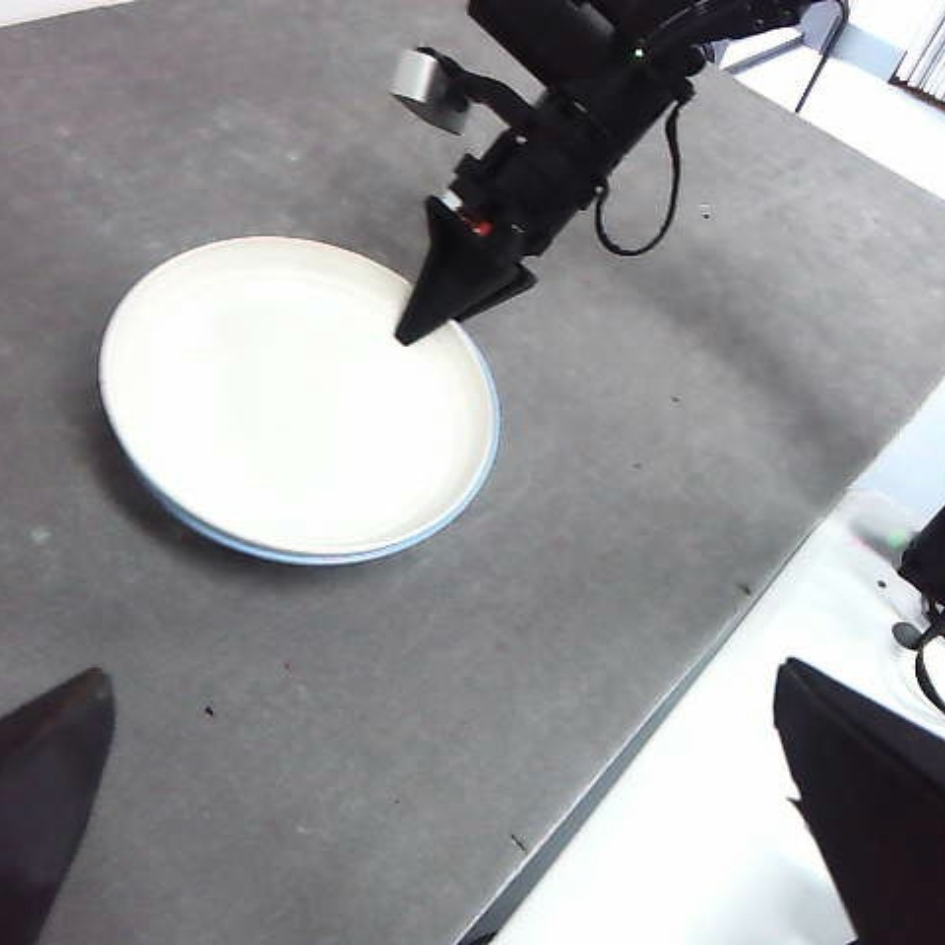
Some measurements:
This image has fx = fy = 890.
If you pull the blue plate at (319,556) toward the centre of the photo, on which side of it are you, left or right?
right
Does the left side of the frame lie nearer to the blue plate at (319,556) than the right side does?
yes
Suppose the planner mirrors the frame horizontally. Which side, left or right, holds the white plate at (296,392)?
right
